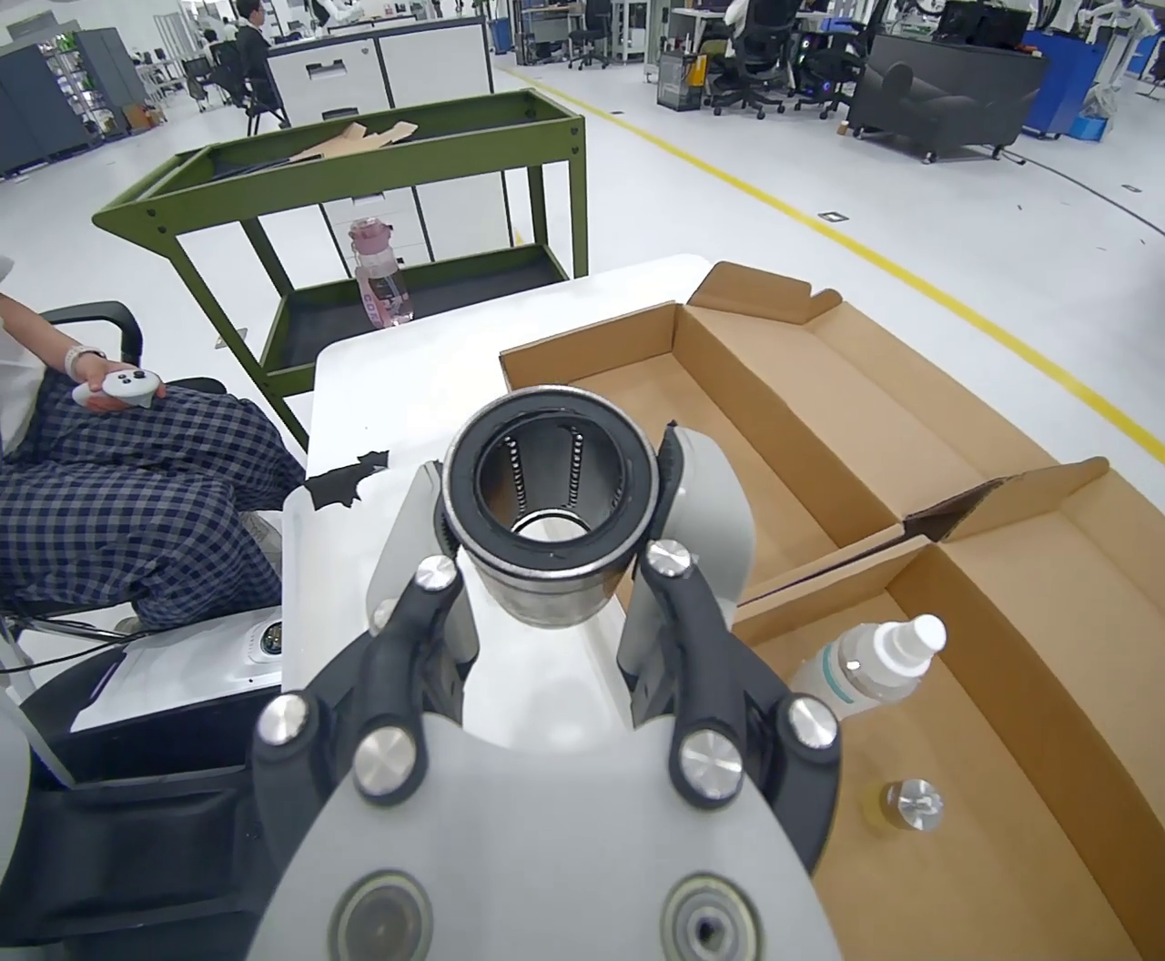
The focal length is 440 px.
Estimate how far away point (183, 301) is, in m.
2.08
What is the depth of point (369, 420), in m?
0.51
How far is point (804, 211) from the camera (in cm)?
212.7
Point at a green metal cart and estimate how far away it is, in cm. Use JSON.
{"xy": [348, 181], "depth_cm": 62.2}
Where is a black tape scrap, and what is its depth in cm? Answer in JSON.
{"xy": [351, 479], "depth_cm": 33.2}
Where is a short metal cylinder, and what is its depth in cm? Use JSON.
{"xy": [913, 803], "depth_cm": 20.3}
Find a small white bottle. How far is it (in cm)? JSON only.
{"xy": [865, 661], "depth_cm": 20.0}
